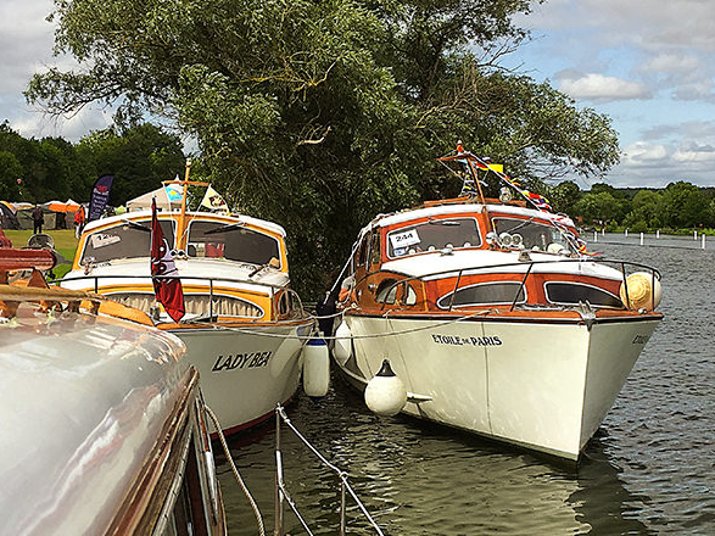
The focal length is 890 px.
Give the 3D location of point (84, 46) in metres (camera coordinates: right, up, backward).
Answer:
(-6.89, 5.58, -22.45)

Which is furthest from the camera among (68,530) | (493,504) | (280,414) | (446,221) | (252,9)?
(252,9)

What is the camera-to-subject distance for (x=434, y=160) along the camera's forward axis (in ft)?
78.0

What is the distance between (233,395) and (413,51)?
59.1ft

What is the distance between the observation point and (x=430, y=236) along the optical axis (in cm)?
1395

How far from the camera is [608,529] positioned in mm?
9088

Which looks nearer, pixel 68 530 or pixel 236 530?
pixel 68 530

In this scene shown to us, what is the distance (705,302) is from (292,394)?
22425mm

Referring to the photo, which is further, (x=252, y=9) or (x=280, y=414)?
(x=252, y=9)

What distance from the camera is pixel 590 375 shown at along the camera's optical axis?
10034 mm

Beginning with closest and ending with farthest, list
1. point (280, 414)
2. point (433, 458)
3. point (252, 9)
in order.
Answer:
point (280, 414) < point (433, 458) < point (252, 9)

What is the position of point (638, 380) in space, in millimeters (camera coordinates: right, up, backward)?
(5336, -2136, -16833)

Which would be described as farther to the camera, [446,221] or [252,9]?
[252,9]

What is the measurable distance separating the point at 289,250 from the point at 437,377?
473 inches

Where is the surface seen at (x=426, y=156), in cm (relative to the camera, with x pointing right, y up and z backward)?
(183, 294, -2345)

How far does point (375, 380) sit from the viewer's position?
1179 centimetres

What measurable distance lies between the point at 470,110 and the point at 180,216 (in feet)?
47.5

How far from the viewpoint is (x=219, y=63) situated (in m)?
21.4

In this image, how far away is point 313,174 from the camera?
2321 cm

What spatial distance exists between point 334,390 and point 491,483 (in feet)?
21.1

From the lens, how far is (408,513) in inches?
370

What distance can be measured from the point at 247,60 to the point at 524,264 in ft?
40.1

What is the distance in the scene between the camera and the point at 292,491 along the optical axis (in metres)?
10.1
